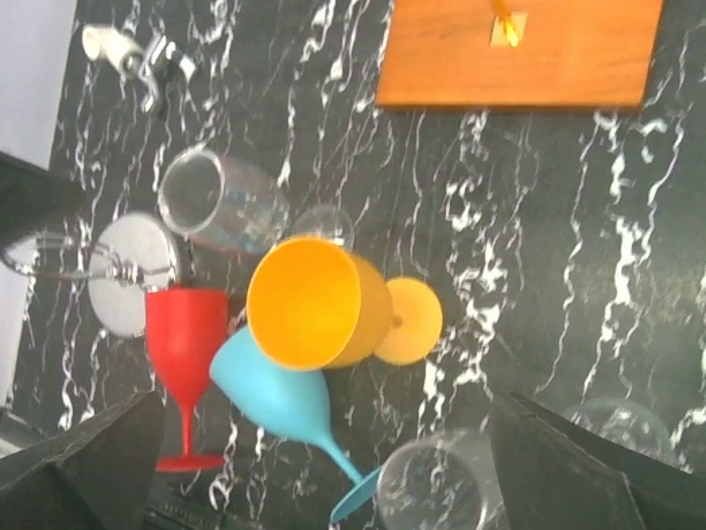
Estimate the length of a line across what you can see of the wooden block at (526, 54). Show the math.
Physical span ~ 20.9 cm
Edge pixels: (386, 54), (651, 54)
Span in the image = 651 - 386 = 265 px
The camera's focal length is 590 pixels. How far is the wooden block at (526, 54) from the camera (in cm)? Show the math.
Distance = focal length * physical span / span in the image = 590 * 20.9 / 265 = 46.5 cm
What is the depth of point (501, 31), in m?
0.460
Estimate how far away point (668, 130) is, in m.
0.416
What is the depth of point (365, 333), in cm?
36.6
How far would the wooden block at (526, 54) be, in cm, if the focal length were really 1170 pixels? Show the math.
Distance = focal length * physical span / span in the image = 1170 * 20.9 / 265 = 92.3 cm
